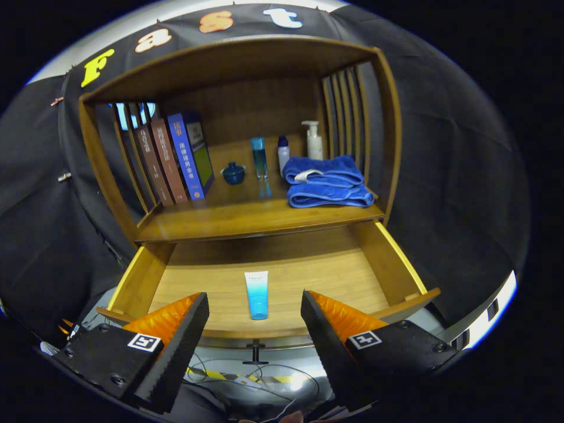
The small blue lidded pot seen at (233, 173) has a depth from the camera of 0.537 meters.
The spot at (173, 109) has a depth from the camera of 0.501 meters.
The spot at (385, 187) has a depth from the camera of 0.362 meters.
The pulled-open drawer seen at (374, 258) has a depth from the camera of 0.386 meters.
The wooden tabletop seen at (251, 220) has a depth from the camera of 0.396 meters.
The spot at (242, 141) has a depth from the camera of 0.622 meters.
